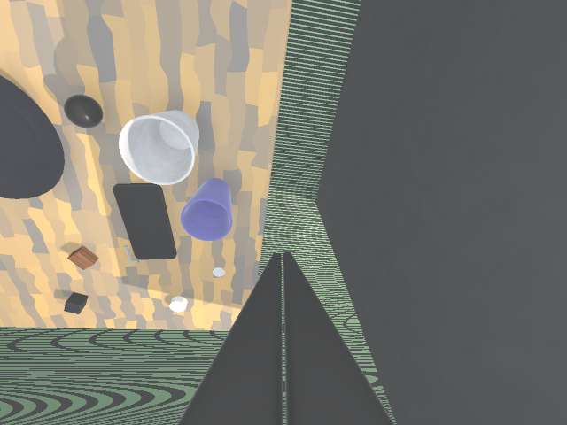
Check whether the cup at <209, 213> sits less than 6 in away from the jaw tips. No
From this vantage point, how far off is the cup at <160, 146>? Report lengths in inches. 15.3 in, roughly.
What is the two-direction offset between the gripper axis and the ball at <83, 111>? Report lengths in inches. The move is 9.9 in left and 1.1 in up.
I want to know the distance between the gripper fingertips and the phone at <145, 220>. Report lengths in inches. 16.6 in from the fingertips.
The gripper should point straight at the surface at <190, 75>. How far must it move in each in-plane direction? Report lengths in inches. Roughly 4.8 in left and 2.7 in up.
